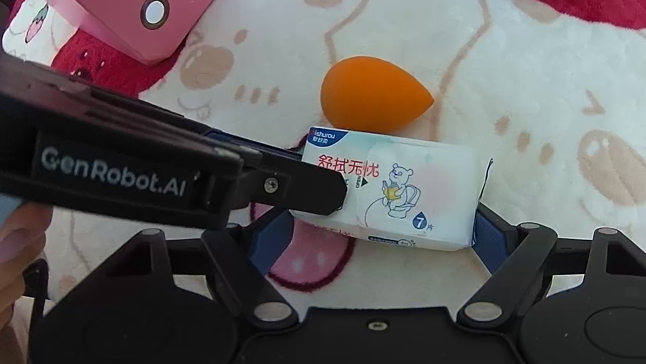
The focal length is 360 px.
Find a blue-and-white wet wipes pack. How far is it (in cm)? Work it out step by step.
Pixel: (413, 193)
Endpoints: (382, 241), (399, 137)
Size in the image = √((399 - 382)² + (241 - 137)²) = 105 px
True size ≈ 4.2 cm
Distance = focal length · true size / size in the image = 360 · 4.2 / 105 = 14.4 cm
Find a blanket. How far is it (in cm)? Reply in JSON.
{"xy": [615, 106], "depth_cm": 16.5}
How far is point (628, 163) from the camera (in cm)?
15.2
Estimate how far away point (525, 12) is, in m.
0.198
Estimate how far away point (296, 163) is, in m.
0.120
